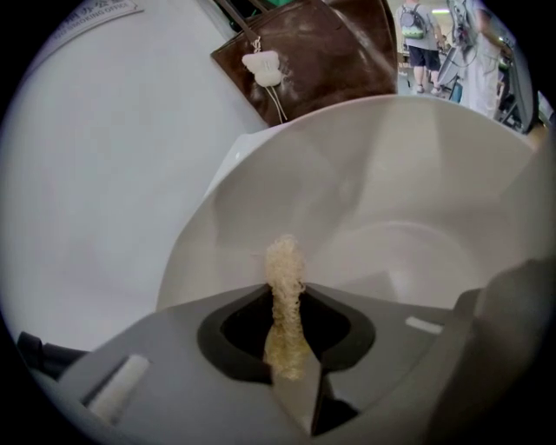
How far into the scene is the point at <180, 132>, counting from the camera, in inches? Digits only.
5.8

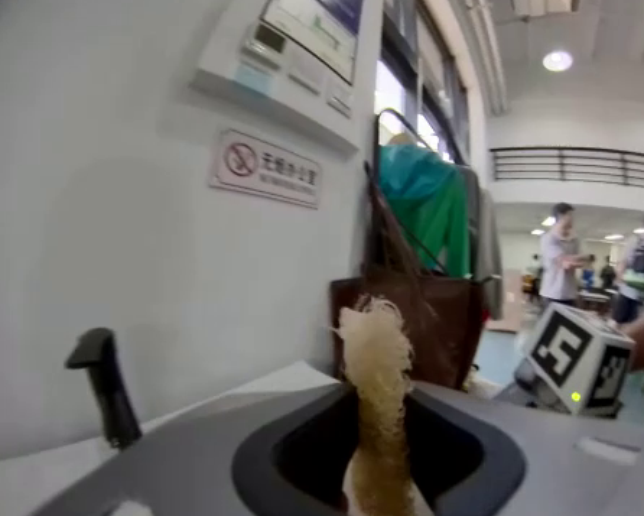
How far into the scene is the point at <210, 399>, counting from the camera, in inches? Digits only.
13.3

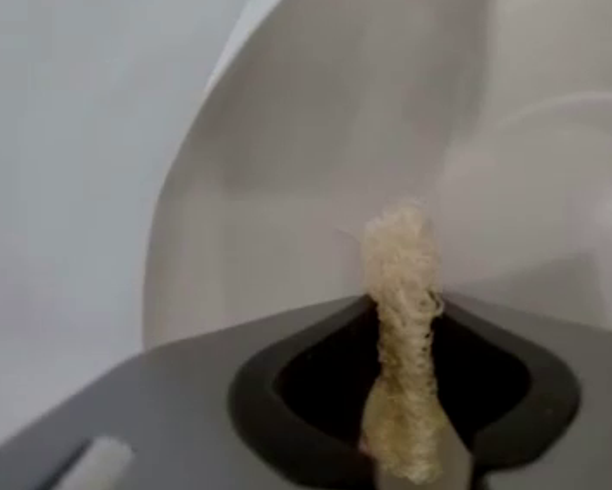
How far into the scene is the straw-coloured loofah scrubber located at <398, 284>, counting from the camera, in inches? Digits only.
3.5

